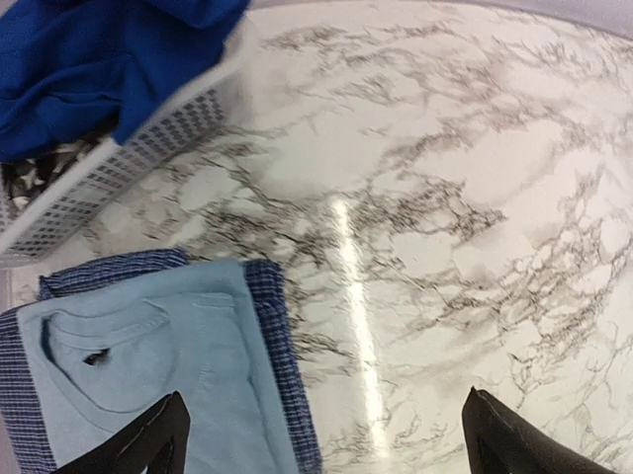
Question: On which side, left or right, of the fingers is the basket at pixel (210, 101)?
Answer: Left, I think.

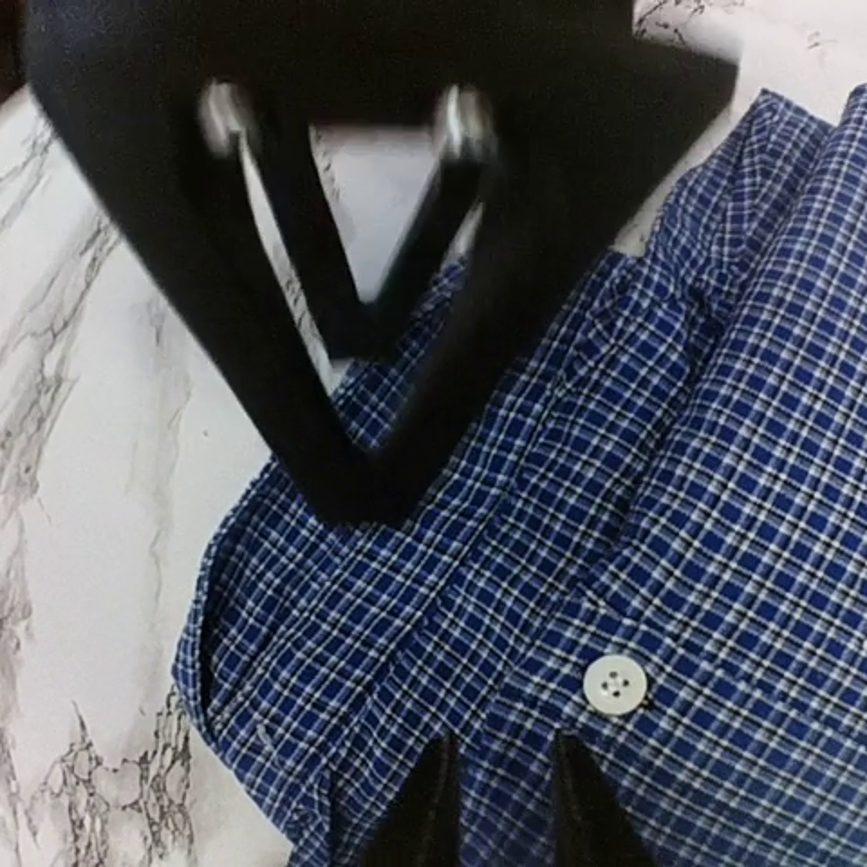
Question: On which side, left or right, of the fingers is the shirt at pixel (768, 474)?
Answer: Right, I think.

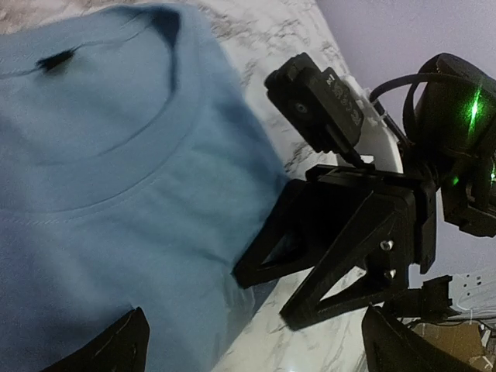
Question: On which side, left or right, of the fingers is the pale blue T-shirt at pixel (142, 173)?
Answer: Left, I think.

